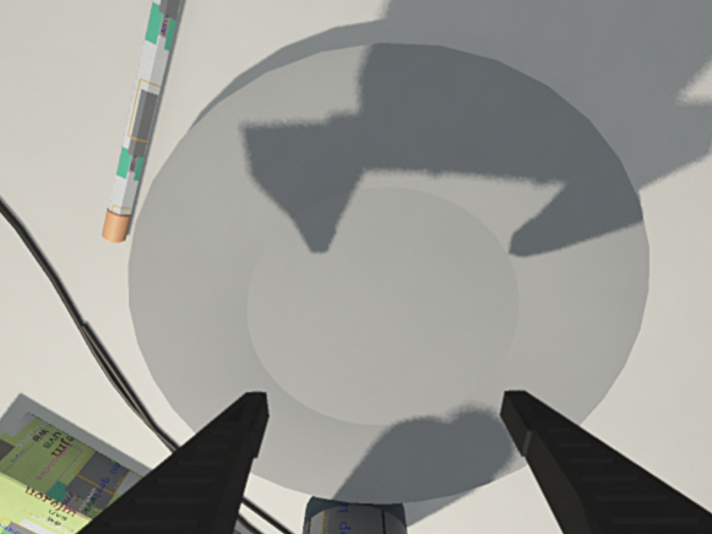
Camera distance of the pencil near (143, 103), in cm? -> 12.6 cm.
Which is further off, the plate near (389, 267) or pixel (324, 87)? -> The plate near (389, 267).
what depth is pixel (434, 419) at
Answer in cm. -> 18.7 cm.
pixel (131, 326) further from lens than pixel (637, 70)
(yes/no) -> Yes.
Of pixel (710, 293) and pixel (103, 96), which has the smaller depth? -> Pixel (103, 96).
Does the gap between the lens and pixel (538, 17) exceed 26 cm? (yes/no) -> No.
